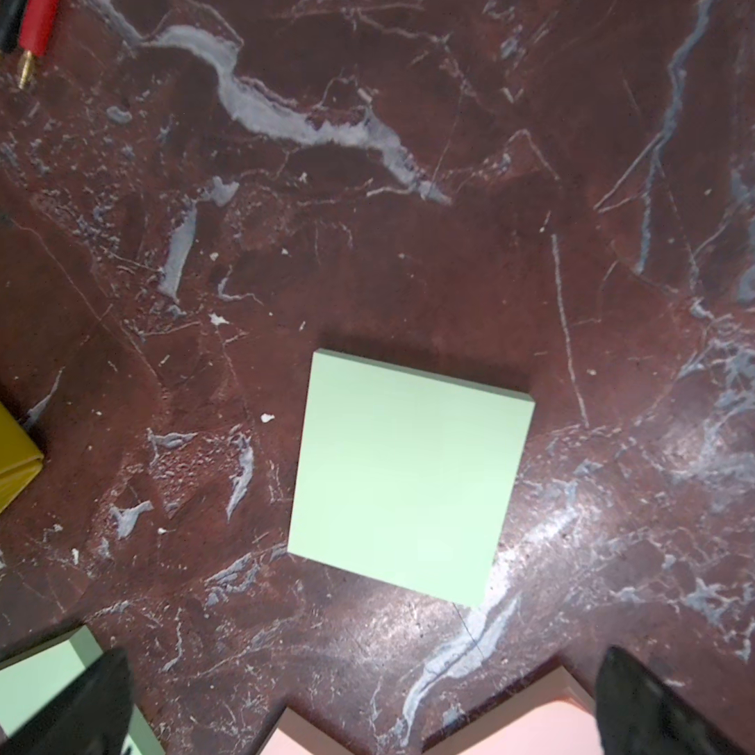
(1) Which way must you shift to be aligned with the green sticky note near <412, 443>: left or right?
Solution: Right, as far as I can tell.
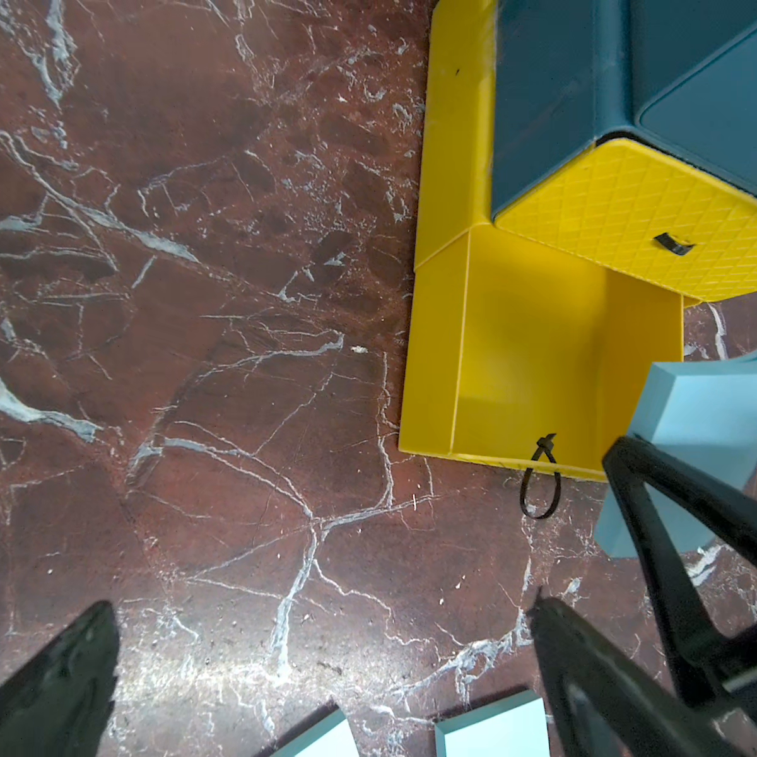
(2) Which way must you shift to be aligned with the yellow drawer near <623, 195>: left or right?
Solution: Right, as far as I can tell.
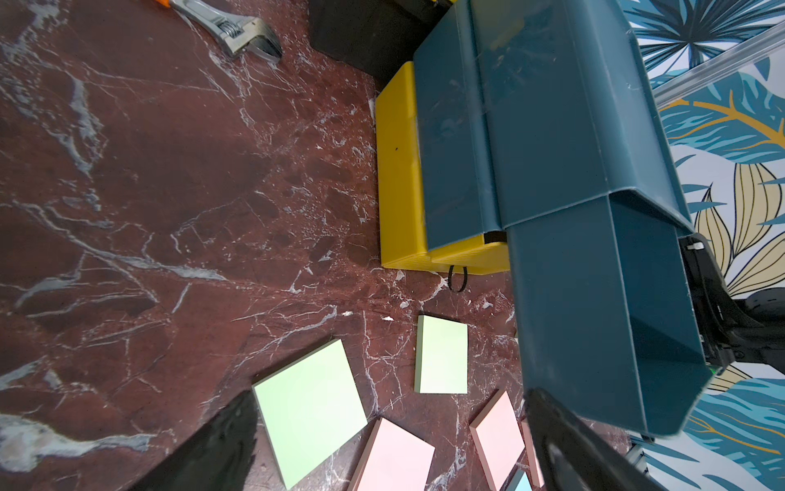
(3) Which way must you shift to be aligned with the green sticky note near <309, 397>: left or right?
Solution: Left, as far as I can tell.
